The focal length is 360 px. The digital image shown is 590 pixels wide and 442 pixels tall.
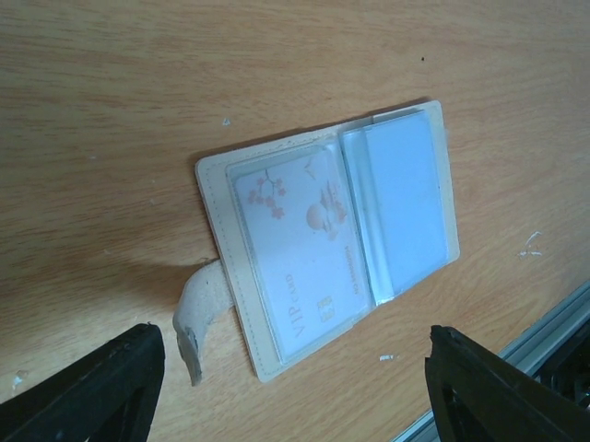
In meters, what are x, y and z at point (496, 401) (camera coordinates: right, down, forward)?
(0.039, 0.035, 0.067)

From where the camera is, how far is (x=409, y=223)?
0.20 meters

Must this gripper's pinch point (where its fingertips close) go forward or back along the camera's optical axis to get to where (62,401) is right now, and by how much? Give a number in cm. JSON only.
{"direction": "back", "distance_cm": 3.5}

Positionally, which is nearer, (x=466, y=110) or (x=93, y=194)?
(x=93, y=194)

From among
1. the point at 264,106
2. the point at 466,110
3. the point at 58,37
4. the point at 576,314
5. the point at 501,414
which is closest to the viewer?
the point at 501,414

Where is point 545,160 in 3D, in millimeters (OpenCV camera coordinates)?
(230, -52, 324)

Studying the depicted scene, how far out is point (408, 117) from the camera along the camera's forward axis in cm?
20.1

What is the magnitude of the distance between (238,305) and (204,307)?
1.7 cm

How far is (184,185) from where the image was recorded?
141 mm

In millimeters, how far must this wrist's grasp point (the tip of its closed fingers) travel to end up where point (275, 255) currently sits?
68

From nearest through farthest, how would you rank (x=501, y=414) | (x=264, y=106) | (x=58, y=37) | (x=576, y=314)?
(x=501, y=414)
(x=58, y=37)
(x=264, y=106)
(x=576, y=314)

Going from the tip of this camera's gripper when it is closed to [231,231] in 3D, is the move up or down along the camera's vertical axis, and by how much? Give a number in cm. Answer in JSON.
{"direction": "up", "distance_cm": 2.8}

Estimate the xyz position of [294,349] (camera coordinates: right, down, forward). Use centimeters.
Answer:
(0.1, 6.2, 17.0)

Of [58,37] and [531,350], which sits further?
[531,350]

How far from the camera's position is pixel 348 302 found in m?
0.19

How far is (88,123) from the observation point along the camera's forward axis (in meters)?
0.12

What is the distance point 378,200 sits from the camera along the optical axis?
0.626 ft

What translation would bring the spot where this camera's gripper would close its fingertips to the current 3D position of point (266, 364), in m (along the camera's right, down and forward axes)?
(-0.012, 0.032, 0.068)

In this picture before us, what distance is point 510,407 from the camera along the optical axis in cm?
6.3

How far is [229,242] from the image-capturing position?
5.86 inches

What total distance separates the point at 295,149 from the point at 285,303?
0.07m

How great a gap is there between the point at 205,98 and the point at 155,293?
0.08m

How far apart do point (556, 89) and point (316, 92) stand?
28.2cm

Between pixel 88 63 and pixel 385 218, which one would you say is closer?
pixel 88 63

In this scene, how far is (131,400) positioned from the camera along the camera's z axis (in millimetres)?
84

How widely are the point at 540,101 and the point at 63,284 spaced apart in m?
0.37
